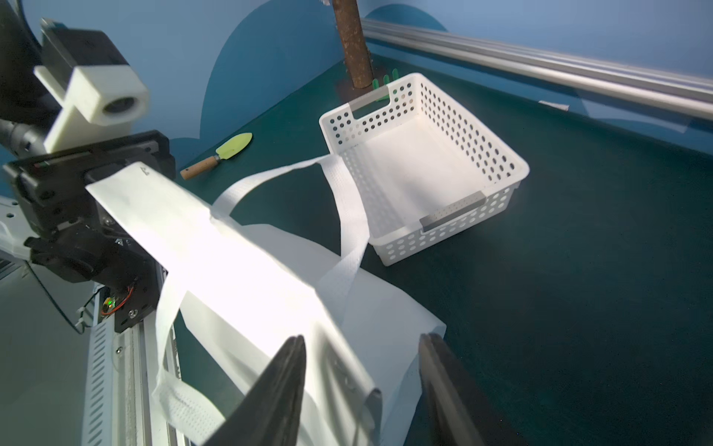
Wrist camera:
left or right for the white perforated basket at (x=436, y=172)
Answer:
Right
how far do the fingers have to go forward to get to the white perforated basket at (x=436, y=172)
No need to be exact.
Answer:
14 inches
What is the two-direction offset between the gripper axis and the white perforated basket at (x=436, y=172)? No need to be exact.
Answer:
Right 5 inches, then down 2 inches
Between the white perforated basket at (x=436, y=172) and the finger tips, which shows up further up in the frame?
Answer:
The white perforated basket at (x=436, y=172)
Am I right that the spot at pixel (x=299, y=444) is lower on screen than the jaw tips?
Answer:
Yes
